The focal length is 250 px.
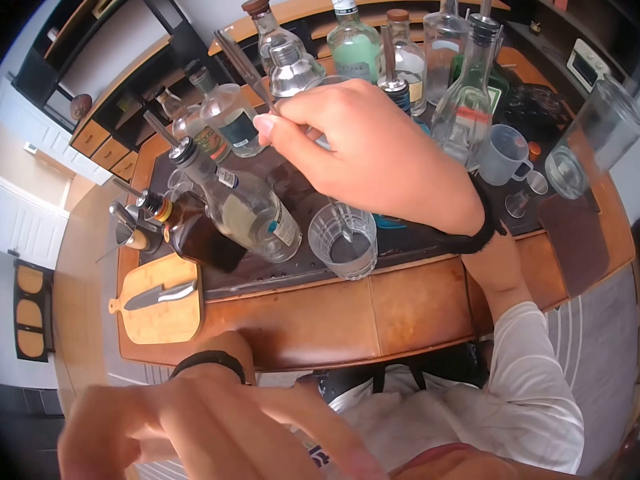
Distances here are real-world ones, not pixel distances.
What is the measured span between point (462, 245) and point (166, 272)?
0.520 metres

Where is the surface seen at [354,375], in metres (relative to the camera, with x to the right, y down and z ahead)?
(0.079, 0.317, 0.510)

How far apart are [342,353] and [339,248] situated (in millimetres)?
160

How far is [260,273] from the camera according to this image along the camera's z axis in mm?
410

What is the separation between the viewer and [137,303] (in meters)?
0.447

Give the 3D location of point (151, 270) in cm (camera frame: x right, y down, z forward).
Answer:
(-38.5, 6.6, 46.1)

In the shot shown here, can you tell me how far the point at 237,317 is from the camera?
0.389 metres

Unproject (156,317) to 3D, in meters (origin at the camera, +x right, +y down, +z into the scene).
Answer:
(-0.352, 0.161, 0.420)

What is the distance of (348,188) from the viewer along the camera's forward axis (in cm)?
12.9

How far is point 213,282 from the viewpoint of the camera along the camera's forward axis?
0.427 metres

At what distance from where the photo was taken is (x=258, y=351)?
1.196 feet

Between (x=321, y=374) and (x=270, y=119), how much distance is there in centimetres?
62.3

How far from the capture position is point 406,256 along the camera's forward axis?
348 mm

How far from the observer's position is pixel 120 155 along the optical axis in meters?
1.377

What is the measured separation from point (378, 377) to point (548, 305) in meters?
0.381

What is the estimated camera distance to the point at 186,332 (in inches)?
15.44

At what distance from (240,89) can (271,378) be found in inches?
42.97

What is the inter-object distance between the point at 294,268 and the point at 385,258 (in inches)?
5.66
